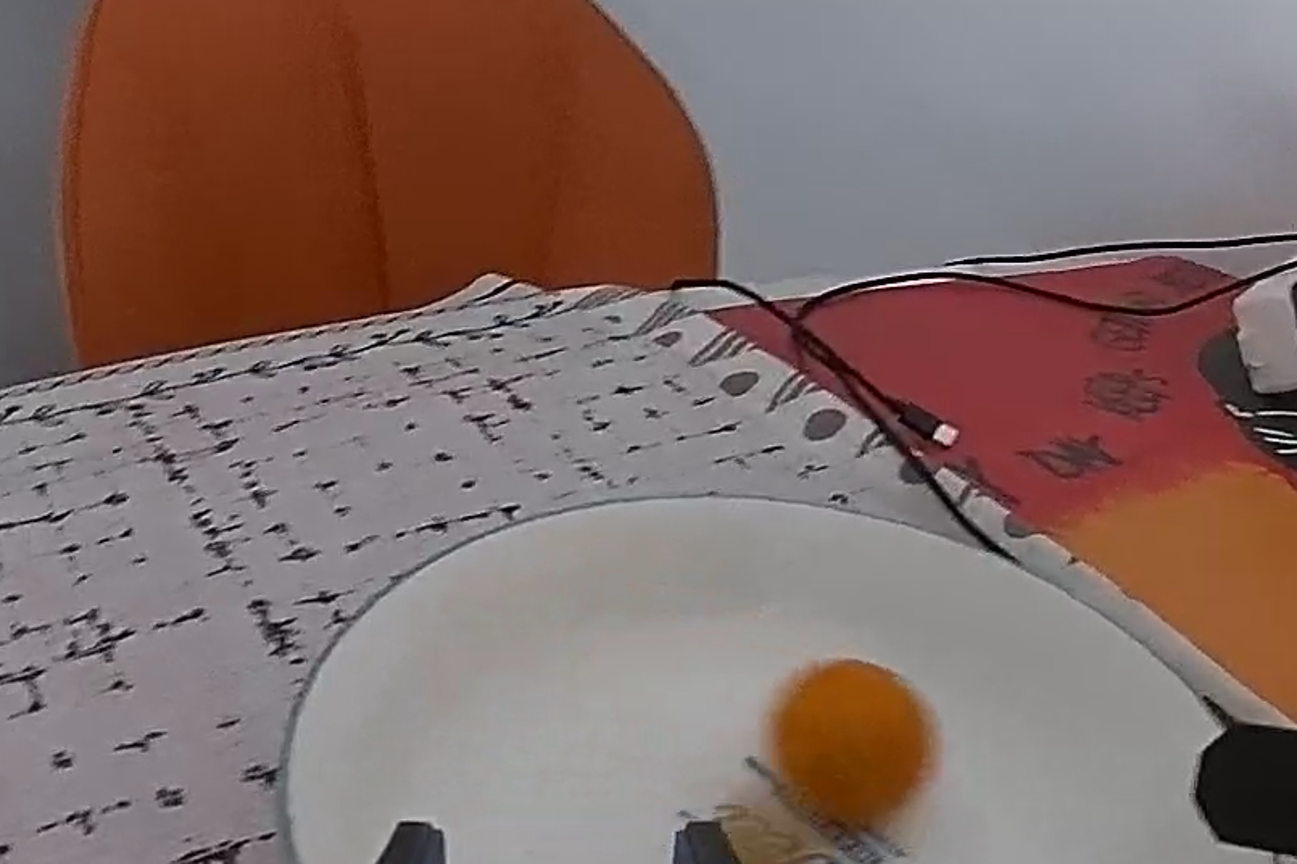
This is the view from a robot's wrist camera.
Question: Please say whether the small orange fruit seen at (x=849, y=731) appears left or right of the plate seen at (x=563, y=687) in the photo.
Answer: right

Question: Is a gripper opening of 20 millimeters too small to fit around the small orange fruit seen at (x=849, y=731)?
Answer: yes

